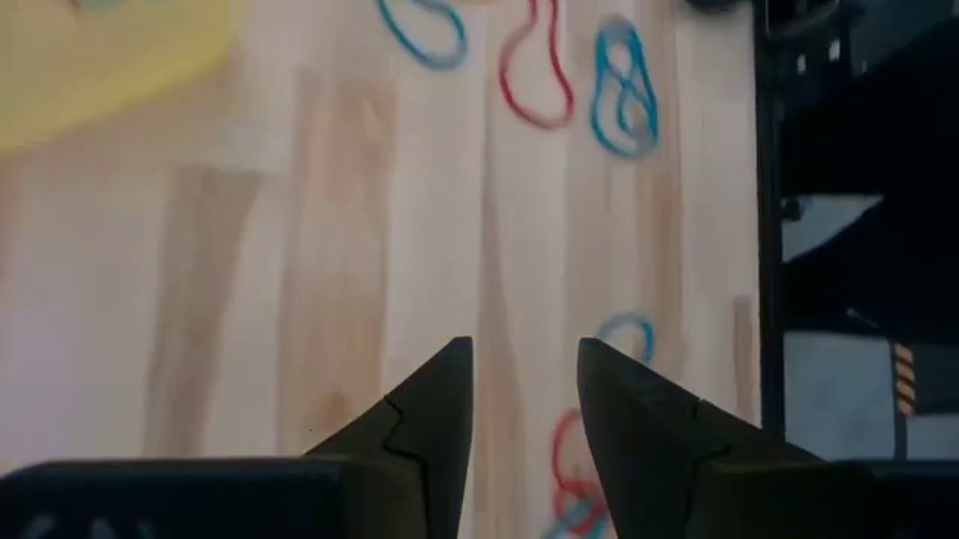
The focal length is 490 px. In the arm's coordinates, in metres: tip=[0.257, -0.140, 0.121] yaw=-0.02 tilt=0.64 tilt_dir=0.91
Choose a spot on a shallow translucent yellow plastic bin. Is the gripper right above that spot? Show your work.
Shallow translucent yellow plastic bin: pixel (95, 53)
Where the gripper would land: (400, 353)
Gap right in the image: about -0.119 m
Gap up in the image: about 0.110 m
Image right, in the arm's axes = (cos(yaw), sin(yaw)) = (cos(-0.02), sin(-0.02)) = (1.000, -0.020)
Image up, in the arm's axes = (-sin(yaw), cos(yaw)) = (0.020, 1.000)
Move = gap right * image right + gap up * image up = -0.119 * (1.000, -0.020) + 0.110 * (0.020, 1.000) = (-0.117, 0.112) m
Goal = tip + move = (0.257, -0.140) + (-0.117, 0.112) = (0.140, -0.028) m
Distance to move = sqrt((-0.117)^2 + 0.112^2) = 0.162 m
Lined up (within 0.02 m)? 0.162 >= 0.02, so no
